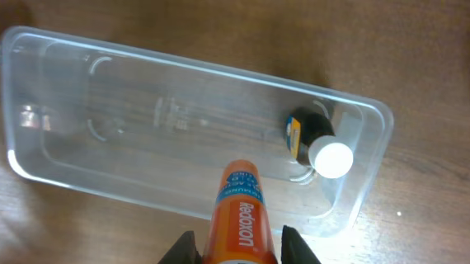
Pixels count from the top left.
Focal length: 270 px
Input: Which side border of the image, right or left, has less space between it and the container at [132, 120]?
Output: left
Input: If this photo were printed across a two-page spread, which page would the container at [132, 120] be on, right or left?
Output: left
